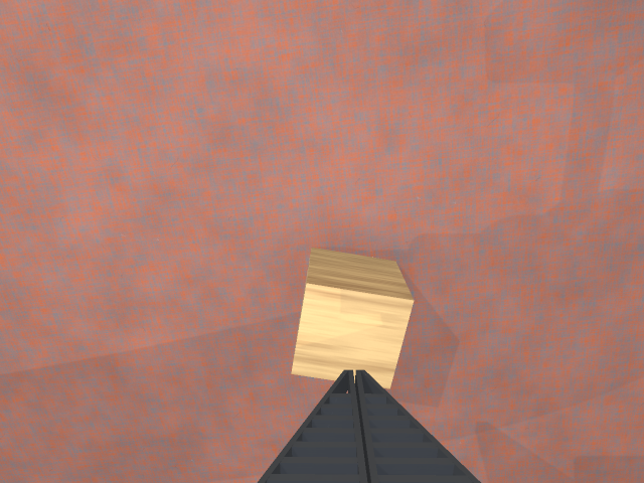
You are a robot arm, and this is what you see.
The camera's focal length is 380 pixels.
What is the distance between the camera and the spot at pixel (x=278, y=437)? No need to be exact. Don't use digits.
three hundred nine millimetres
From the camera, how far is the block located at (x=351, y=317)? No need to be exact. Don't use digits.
two hundred seven millimetres
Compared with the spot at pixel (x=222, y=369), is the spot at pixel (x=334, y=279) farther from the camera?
no
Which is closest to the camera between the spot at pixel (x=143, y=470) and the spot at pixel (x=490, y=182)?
the spot at pixel (x=490, y=182)
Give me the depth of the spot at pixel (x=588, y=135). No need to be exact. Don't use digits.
two hundred thirty-one millimetres
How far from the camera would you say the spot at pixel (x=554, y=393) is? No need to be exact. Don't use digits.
two hundred ninety millimetres
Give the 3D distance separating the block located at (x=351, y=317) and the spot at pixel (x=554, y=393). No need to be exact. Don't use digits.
one hundred ninety-eight millimetres
